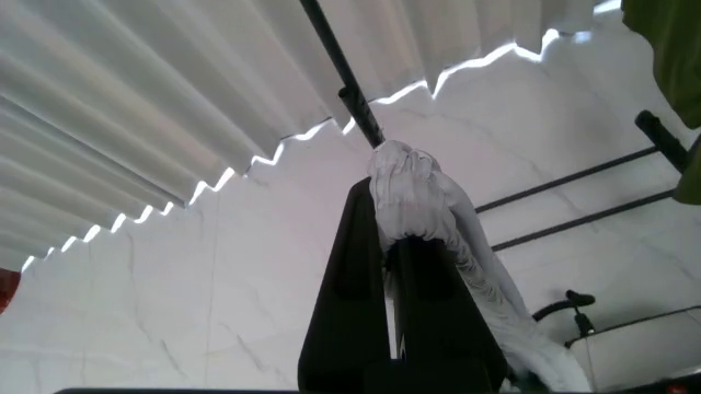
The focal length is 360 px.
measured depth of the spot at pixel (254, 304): 54.5 inches
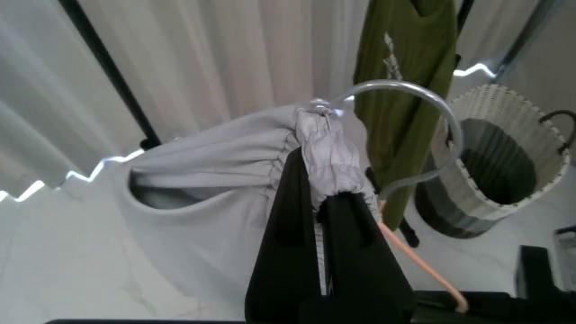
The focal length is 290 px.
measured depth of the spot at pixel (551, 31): 52.0 inches
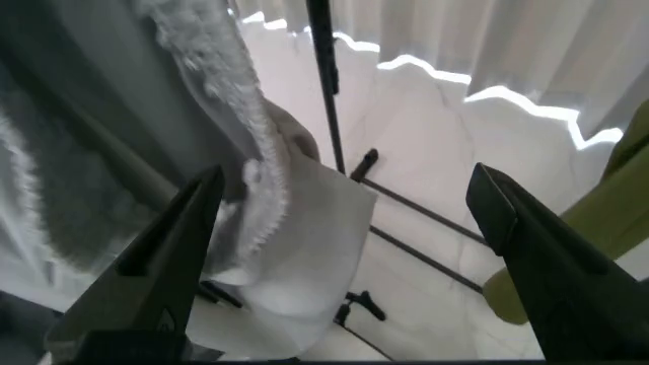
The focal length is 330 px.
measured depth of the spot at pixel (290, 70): 61.8 inches
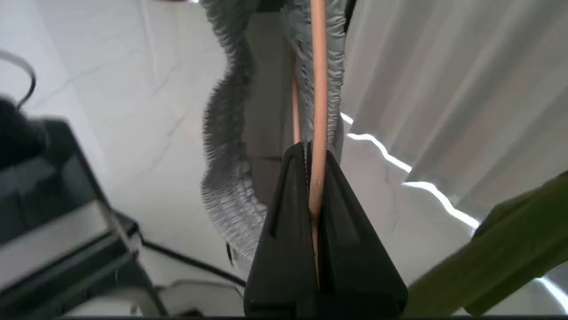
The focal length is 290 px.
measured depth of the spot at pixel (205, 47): 84.0 inches
